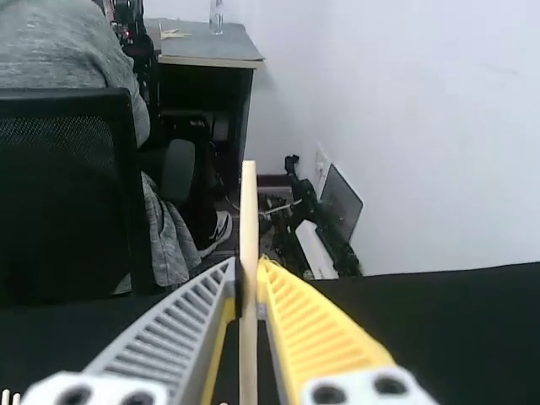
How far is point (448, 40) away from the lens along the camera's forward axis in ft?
2.841

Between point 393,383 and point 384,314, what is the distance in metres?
0.479

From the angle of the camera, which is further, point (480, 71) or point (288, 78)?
point (288, 78)

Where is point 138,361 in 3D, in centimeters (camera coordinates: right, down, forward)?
(-2.6, 3.6, 8.3)

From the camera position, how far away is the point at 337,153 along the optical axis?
1.410 metres

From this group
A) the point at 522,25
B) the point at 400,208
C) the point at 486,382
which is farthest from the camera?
the point at 400,208

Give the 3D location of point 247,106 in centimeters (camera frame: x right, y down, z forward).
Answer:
(-5.5, -37.8, 159.8)

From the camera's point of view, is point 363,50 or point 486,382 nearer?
point 486,382

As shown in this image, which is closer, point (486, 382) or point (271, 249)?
point (486, 382)

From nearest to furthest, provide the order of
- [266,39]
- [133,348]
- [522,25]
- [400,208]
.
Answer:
[133,348]
[522,25]
[400,208]
[266,39]

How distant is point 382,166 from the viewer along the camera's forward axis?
1.145 meters

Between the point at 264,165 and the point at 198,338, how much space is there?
1.704 metres

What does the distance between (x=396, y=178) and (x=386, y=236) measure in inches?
7.23

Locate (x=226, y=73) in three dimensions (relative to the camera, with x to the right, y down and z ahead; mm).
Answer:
(-135, -487, 1511)

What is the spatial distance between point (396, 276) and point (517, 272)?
21.3cm

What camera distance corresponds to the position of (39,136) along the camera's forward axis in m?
0.507

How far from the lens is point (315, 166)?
1.596 meters

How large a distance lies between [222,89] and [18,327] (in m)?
1.261

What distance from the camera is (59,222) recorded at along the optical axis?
59.9cm

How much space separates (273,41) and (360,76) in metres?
0.448

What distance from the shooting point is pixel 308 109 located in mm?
1641

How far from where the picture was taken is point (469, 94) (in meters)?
0.823

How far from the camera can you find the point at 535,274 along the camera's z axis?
0.621m
